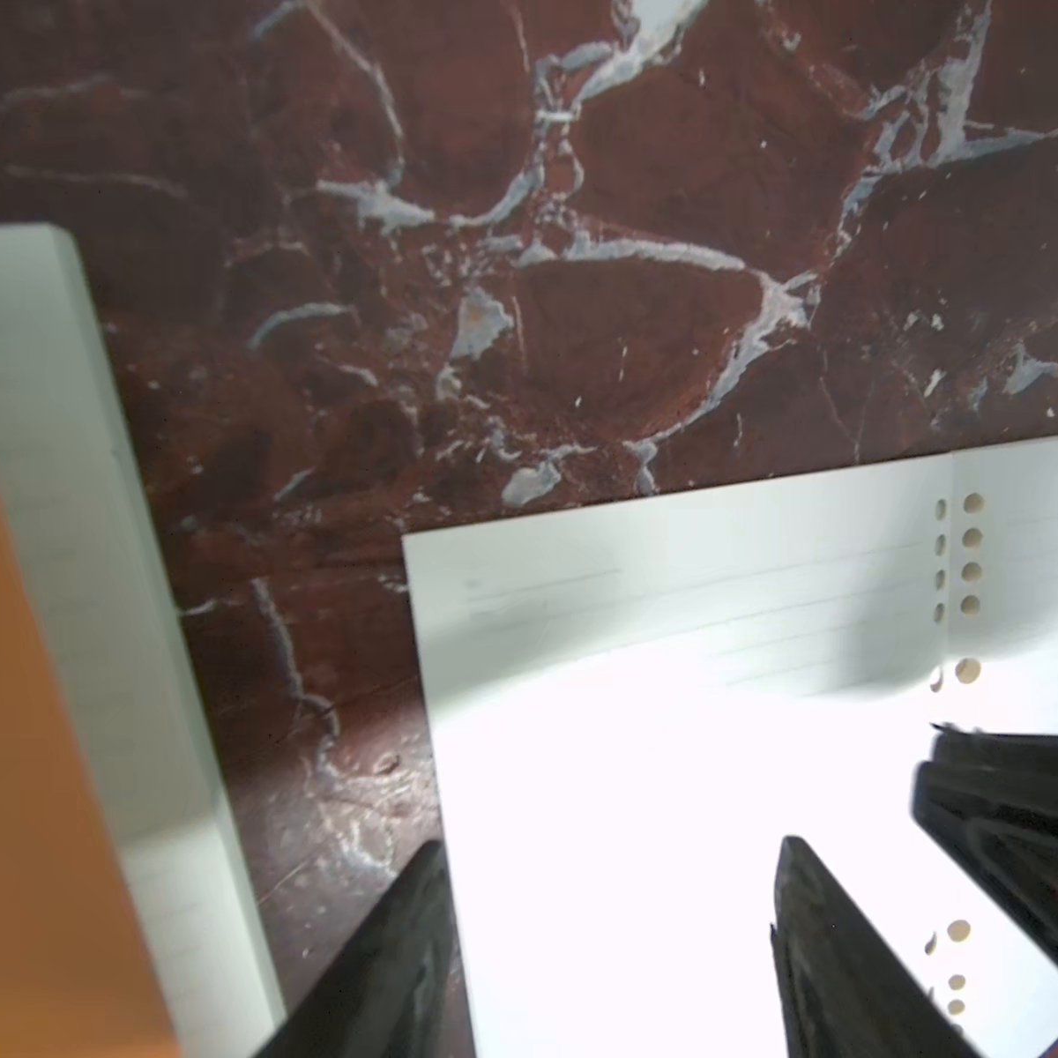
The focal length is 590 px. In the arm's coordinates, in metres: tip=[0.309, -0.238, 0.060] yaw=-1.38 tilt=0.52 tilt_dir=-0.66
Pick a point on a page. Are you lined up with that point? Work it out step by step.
Page: pixel (4, 277)
Spot straight below the gripper: (533, 737)
Error right in the image ≈ -0.082 m
Error up in the image ≈ 0.086 m
Image right, in the arm's axes = (cos(yaw), sin(yaw)) = (cos(-1.38), sin(-1.38)) = (0.190, -0.982)
Image up, in the arm's axes = (-sin(yaw), cos(yaw)) = (0.982, 0.190)
Move = error right × image right + error up × image up = -0.082 × (0.190, -0.982) + 0.086 × (0.982, 0.190) = (0.069, 0.097) m
Goal = tip + move = (0.309, -0.238) + (0.069, 0.097) = (0.378, -0.141) m
Length of the move = √(0.069² + 0.097²) = 0.119 m
Lined up (within 0.02 m)? 0.119 ≥ 0.02, so no
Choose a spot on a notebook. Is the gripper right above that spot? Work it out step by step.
Notebook: pixel (697, 663)
Spot straight below the gripper: (533, 737)
Error right in the image ≈ 0.043 m
Error up in the image ≈ 0.011 m
Image right, in the arm's axes = (cos(yaw), sin(yaw)) = (cos(-1.38), sin(-1.38)) = (0.190, -0.982)
Image up, in the arm's axes = (-sin(yaw), cos(yaw)) = (0.982, 0.190)
Move = error right × image right + error up × image up = 0.043 × (0.190, -0.982) + 0.011 × (0.982, 0.190) = (0.019, -0.040) m
Goal = tip + move = (0.309, -0.238) + (0.019, -0.040) = (0.328, -0.278) m
Length of the move = √(0.019² + (-0.040)²) = 0.044 m
Lined up (within 0.02 m)? 0.044 ≥ 0.02, so no
